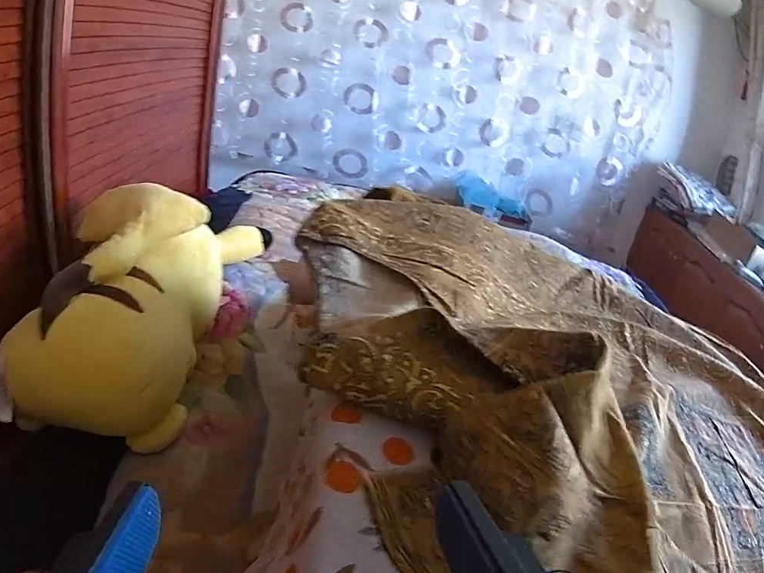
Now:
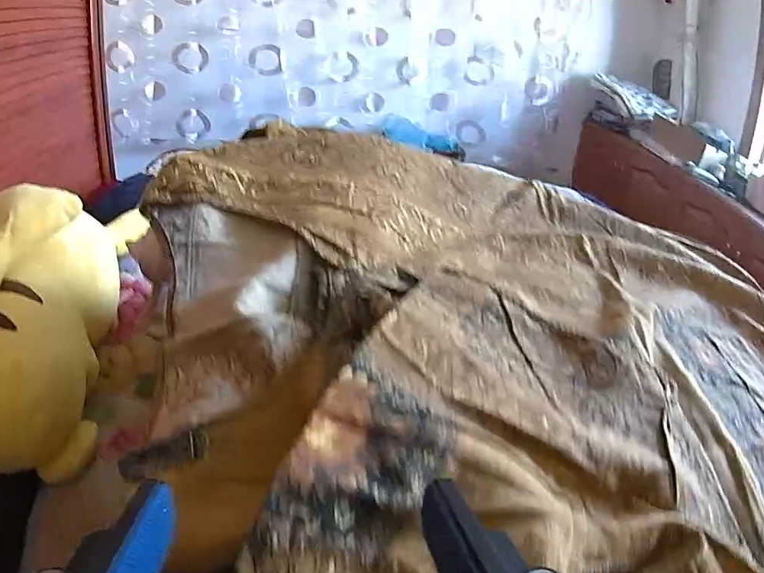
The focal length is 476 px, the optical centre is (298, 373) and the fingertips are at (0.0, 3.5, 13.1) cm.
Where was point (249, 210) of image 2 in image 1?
[380, 260]
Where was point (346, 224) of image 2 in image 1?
[451, 286]
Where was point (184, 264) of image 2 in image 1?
[328, 293]
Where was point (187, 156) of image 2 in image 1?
[333, 204]
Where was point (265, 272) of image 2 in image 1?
[390, 312]
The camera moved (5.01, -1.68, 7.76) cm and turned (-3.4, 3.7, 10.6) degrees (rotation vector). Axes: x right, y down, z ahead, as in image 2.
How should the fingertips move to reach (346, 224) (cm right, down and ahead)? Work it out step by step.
In image 1: (451, 286)
Lens distortion: too large to triangulate
Depth ≈ 27.0 cm
Right of the camera ≈ 2.8 cm
Down from the camera ≈ -8.8 cm
Offset = (right, down, depth) − fingertips = (2.8, -8.8, 27.0) − (0.0, 3.5, 13.1) = (2.8, -12.3, 13.9) cm
If I closed now, would that point be between the fingertips? no
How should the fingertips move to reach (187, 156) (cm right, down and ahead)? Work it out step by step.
In image 1: (333, 204)
Lens distortion: too large to triangulate
Depth ≈ 28.2 cm
Right of the camera ≈ -7.3 cm
Down from the camera ≈ -14.2 cm
Offset = (right, down, depth) − fingertips = (-7.3, -14.2, 28.2) − (0.0, 3.5, 13.1) = (-7.3, -17.7, 15.1) cm
If I closed now, would that point be between the fingertips? no
